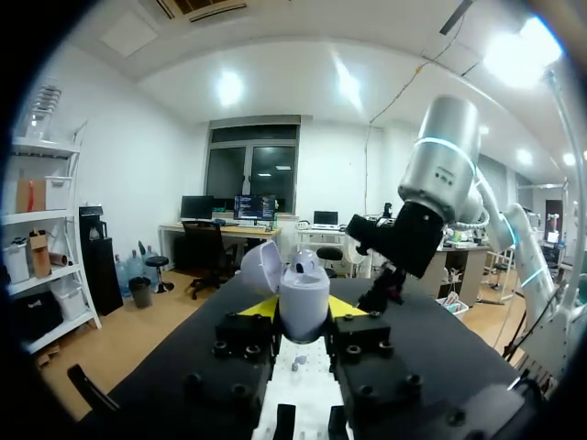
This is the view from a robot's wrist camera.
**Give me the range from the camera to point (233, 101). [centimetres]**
~216.8 cm

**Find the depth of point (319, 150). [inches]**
~110.2 in

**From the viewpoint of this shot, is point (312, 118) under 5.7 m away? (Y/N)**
Y

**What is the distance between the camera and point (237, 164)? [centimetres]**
~299.9 cm

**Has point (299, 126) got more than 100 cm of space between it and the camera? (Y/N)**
Y

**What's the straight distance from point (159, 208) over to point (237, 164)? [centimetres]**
~146.5 cm

